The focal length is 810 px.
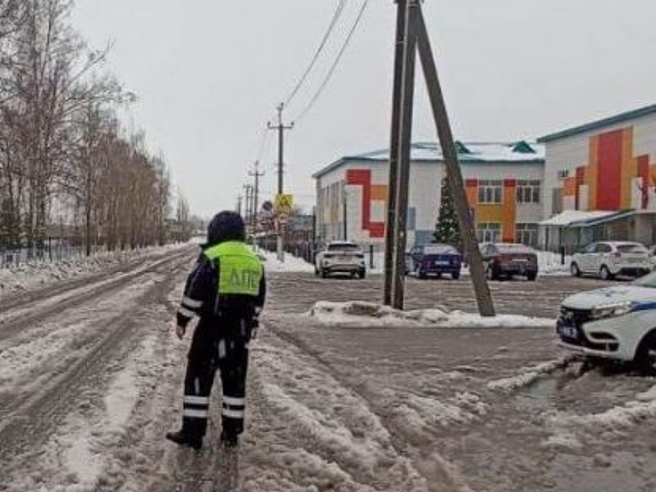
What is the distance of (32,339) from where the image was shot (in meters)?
12.3

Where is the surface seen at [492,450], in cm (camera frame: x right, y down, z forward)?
(128, 159, 623)

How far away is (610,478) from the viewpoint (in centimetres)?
550

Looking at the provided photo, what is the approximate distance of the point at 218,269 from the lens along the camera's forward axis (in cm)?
610

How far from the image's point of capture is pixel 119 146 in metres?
61.9

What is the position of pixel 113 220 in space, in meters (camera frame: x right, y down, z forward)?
(-16.63, -1.93, 64.11)

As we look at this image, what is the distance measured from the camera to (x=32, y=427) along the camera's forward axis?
654 cm

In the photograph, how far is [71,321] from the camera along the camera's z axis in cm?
1508

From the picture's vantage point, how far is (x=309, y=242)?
58310mm

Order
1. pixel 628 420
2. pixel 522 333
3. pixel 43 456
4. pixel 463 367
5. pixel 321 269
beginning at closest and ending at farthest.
pixel 43 456 < pixel 628 420 < pixel 463 367 < pixel 522 333 < pixel 321 269

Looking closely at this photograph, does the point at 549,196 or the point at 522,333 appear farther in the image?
the point at 549,196

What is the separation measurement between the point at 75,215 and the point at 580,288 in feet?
130

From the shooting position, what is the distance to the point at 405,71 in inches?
653

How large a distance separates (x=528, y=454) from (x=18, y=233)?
35459 millimetres

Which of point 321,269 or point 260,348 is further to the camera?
point 321,269

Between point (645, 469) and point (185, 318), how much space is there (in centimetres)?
354

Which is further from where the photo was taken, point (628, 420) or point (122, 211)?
point (122, 211)

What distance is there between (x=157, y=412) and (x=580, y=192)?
5410 centimetres

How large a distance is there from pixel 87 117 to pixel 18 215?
29.8 feet

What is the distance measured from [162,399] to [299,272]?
3188 cm

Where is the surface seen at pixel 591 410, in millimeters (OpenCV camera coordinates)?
(2561, 1594, 7709)

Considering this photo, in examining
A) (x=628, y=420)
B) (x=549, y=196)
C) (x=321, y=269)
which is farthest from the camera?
(x=549, y=196)

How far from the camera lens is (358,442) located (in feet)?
20.4
